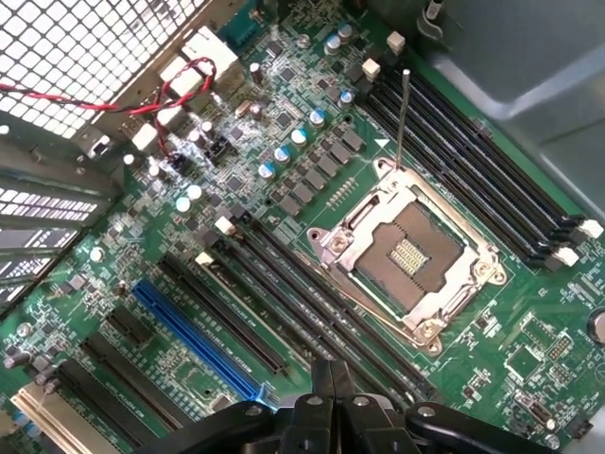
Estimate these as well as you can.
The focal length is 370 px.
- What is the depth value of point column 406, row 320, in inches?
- It's roughly 8.2 inches from the lens.
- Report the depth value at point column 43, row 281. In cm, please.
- Roughly 21.1 centimetres.
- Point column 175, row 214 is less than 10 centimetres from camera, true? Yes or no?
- no
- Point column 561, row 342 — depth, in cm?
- Roughly 21.6 centimetres from the viewpoint.
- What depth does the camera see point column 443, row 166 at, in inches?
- That's 8.4 inches.
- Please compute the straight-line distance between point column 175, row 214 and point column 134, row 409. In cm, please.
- Best guess: 11.4 centimetres.
